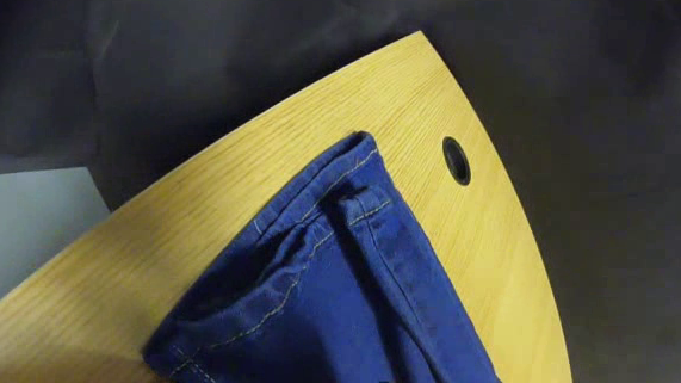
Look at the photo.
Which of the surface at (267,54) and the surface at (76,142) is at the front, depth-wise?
the surface at (267,54)
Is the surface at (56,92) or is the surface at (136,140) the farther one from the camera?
the surface at (136,140)
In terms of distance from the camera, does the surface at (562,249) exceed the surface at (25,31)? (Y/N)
Y
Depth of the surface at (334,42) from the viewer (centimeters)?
around 43.9 cm
